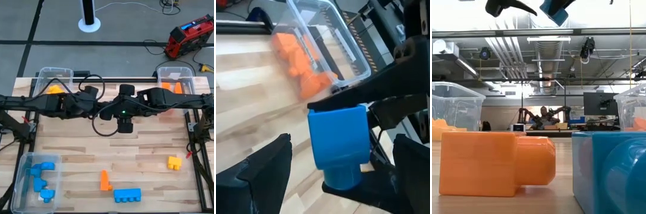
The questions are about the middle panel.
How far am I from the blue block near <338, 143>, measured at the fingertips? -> ~0.8 cm
